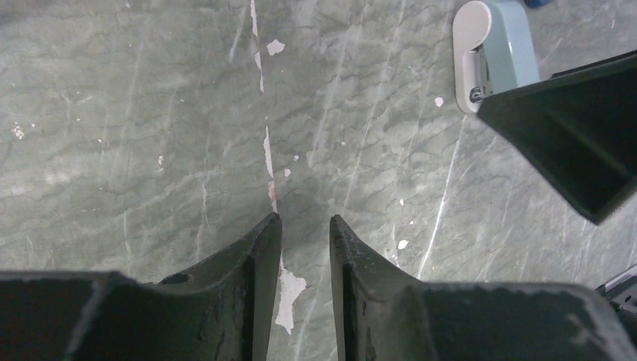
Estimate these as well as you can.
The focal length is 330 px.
is the stapler located at [494, 53] left of the jaws
no

What's the forward offset of the stapler located at [494, 53] from the fingertips along the tool axis? Report lengths in inches.
around 3.8 in

